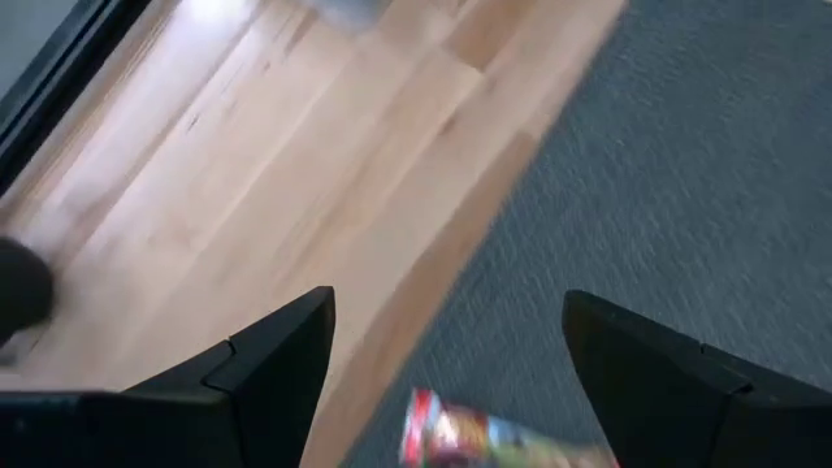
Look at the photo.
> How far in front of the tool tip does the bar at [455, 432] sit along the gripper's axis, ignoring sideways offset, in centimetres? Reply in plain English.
The axial distance from the jaws to the bar at [455, 432] is 10.0 cm.
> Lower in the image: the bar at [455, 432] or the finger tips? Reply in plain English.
In the image, the bar at [455, 432] appears lower than the finger tips.
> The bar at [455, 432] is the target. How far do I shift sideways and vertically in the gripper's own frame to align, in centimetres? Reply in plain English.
In the gripper's own frame, pointing the fingers straight at the bar at [455, 432] calls for a shift of 1.1 cm right and 14.0 cm down.
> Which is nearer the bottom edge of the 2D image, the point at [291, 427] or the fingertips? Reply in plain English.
The point at [291, 427] is nearer the bottom of the 2D image than the fingertips.
